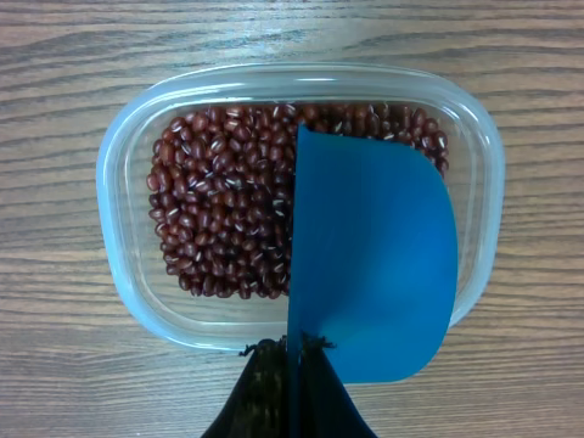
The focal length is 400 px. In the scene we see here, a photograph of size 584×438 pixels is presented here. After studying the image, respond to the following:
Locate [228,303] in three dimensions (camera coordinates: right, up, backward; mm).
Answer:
(-32, -42, -198)

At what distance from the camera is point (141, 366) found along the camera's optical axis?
26.3cm

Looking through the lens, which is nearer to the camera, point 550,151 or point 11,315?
point 550,151

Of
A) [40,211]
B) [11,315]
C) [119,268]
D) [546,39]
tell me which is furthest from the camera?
[11,315]

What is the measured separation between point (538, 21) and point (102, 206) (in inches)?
9.11

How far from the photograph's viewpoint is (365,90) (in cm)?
15.0

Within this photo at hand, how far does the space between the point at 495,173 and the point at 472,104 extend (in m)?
0.029

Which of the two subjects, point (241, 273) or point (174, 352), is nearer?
point (241, 273)

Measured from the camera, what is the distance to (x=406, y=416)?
28.3 cm

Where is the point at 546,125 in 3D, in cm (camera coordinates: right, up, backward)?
(14.5, 5.3, -22.0)

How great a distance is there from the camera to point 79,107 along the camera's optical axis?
21.1 centimetres

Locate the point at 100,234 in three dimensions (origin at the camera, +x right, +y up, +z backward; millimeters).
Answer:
(-113, -9, -234)

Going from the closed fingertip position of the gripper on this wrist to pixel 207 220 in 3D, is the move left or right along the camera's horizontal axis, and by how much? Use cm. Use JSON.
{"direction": "left", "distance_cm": 3.9}

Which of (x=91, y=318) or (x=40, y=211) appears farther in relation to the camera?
(x=91, y=318)

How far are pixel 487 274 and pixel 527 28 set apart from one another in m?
0.137

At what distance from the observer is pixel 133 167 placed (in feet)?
0.522

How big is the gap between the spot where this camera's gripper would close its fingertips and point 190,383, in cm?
20.3

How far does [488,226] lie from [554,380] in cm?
19.3

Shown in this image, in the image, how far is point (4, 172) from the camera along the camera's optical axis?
221 millimetres

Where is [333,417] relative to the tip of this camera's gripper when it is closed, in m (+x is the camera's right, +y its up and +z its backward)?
(0.005, 0.004, 0.036)

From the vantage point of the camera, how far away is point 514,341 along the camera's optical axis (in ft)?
0.868

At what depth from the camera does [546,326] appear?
0.262 m

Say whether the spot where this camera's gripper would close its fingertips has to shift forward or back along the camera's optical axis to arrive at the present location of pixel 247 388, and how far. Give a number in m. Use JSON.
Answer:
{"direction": "back", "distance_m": 0.025}

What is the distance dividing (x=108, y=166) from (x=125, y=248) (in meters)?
0.035

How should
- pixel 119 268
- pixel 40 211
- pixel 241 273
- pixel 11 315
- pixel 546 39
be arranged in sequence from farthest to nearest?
pixel 11 315 → pixel 40 211 → pixel 546 39 → pixel 241 273 → pixel 119 268

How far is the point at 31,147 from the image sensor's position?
0.713ft

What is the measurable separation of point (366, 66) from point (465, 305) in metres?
0.130
